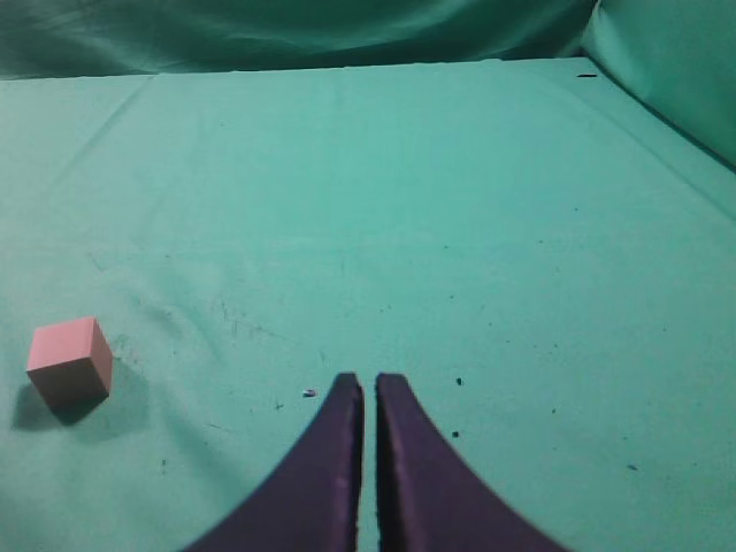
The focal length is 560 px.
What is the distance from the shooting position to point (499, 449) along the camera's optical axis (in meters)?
0.256

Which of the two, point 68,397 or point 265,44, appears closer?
point 68,397

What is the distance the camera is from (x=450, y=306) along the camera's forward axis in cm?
33.1

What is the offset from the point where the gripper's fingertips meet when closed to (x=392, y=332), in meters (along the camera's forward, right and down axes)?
(0.197, 0.014, 0.018)

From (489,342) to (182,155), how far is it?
342mm

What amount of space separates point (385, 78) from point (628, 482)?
49.5 cm

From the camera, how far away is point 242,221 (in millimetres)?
420

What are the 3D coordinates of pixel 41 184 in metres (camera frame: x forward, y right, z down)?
(0.488, -0.282, -0.061)

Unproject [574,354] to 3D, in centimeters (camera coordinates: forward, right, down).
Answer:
(29.6, 10.7, 5.2)

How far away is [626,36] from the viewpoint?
1.863ft

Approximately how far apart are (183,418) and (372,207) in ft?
0.675

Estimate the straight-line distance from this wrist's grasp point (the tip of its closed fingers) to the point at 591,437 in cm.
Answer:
17.9

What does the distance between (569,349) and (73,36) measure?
64.4cm

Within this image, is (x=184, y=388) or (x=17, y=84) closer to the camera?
(x=184, y=388)

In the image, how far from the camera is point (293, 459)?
0.267 ft

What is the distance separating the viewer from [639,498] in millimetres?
234

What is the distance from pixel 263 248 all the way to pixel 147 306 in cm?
8.3

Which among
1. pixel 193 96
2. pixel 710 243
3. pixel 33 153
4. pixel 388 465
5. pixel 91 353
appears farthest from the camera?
pixel 193 96

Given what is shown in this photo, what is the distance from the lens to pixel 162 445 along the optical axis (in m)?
0.270

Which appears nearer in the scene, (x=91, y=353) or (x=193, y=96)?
(x=91, y=353)

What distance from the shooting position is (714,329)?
0.997 ft

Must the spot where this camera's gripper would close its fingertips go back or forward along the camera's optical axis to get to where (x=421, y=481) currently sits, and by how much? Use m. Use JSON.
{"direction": "back", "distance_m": 0.045}

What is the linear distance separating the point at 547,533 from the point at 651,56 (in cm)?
46.4

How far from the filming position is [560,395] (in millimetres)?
277

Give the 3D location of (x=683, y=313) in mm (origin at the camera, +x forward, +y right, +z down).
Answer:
(315, 173, 32)

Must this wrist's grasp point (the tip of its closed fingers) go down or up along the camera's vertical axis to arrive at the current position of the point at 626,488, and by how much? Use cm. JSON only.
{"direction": "down", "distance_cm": 7.2}

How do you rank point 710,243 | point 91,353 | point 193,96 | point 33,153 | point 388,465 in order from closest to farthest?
point 388,465 → point 91,353 → point 710,243 → point 33,153 → point 193,96
